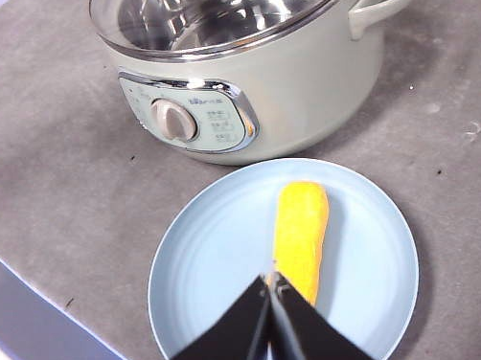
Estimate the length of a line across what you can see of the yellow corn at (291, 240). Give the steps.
Physical size ≈ 3.7 cm
Opposite edges: (274, 238), (323, 245)
Apparent size = √((323 − 274)² + (245 − 238)²) = 49 px
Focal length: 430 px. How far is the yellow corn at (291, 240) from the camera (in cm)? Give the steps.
Distance from the camera = focal length × physical size ÷ apparent size = 430 × 3.7 ÷ 49 = 32.5 cm
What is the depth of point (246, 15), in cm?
46.9
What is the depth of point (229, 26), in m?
0.470
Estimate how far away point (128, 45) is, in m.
0.350
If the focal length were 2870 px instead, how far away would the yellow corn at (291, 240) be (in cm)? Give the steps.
Distance from the camera = focal length × physical size ÷ apparent size = 2870 × 3.7 ÷ 49 = 216.7 cm
